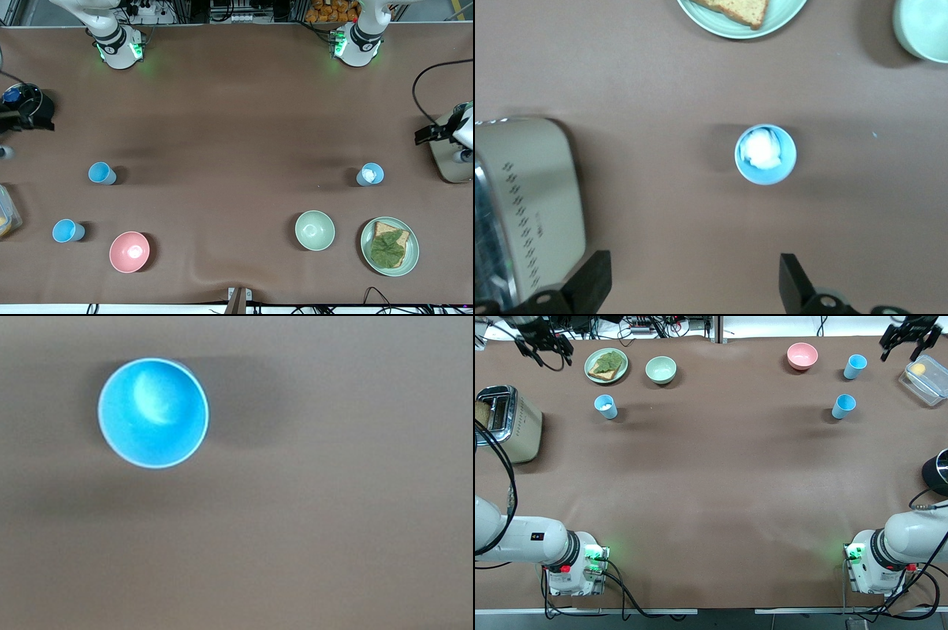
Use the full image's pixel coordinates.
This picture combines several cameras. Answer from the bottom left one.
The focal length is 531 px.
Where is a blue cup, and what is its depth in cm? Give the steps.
Position in the image: (155, 413)
Edge pixels: (98, 414), (209, 414)
Apparent size = 209 - 98 = 111 px
Actual size: about 8.6 cm
Distance = focal length * actual size / apparent size = 531 * 8.6 / 111 = 41.1 cm
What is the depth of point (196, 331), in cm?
42.8
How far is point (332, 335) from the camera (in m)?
0.424
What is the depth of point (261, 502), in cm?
48.8
